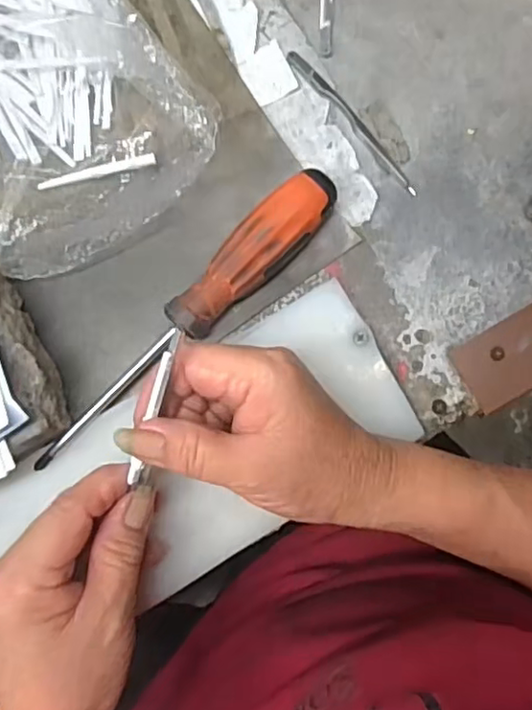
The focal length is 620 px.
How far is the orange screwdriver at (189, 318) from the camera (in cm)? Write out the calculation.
Edges: (329, 178), (37, 470)
Real span across the line of sight: about 21.4 cm
Apparent span = sqrt((329 - 37)^2 + (470 - 178)^2) = 413 px
Depth = focal length * real span / apparent span = 620 * 21.4 / 413 = 32.1 cm
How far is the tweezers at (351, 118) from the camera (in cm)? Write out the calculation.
Edges: (287, 52), (415, 189)
Real span across the line of sight: about 10.7 cm
Apparent span = sqrt((415 - 287)^2 + (189 - 52)^2) = 187 px
Depth = focal length * real span / apparent span = 620 * 10.7 / 187 = 35.5 cm
